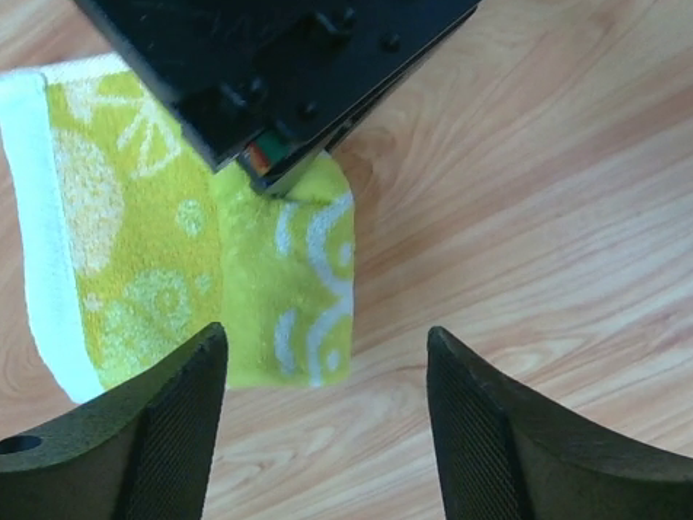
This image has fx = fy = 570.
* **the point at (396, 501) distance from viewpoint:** 21.5 cm
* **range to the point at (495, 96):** 18.7 cm
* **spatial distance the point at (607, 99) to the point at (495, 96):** 3.4 cm
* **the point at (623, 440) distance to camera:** 8.1 cm
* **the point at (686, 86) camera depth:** 17.5 cm
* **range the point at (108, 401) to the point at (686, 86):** 18.2 cm
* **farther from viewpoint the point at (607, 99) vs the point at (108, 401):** the point at (607, 99)
